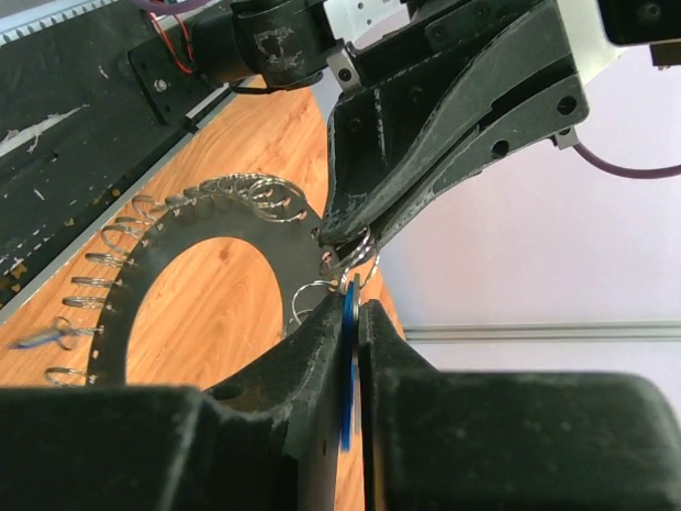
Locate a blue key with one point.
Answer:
(348, 357)

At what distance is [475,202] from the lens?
0.865 meters

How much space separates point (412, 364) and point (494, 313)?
100.2cm

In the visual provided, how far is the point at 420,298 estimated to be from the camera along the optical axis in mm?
1061

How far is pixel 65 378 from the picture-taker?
0.347 m

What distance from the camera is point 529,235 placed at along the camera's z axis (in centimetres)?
87.7

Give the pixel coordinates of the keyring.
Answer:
(176, 199)

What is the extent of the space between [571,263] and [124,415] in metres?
0.974

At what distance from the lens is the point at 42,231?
1.119ft

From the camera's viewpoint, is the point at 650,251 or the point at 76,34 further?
the point at 650,251

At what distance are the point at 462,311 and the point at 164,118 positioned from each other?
0.794 metres

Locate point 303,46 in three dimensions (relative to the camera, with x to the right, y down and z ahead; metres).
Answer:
(-0.032, -0.188, 0.424)

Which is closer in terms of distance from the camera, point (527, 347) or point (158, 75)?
point (158, 75)

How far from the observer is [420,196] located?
0.171m

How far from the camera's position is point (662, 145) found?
0.701 m

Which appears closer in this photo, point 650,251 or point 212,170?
point 212,170

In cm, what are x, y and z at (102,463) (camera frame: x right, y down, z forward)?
(-1.6, 1.4, 3.3)

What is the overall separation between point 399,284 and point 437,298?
9.2cm

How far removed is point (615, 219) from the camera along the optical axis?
2.641ft
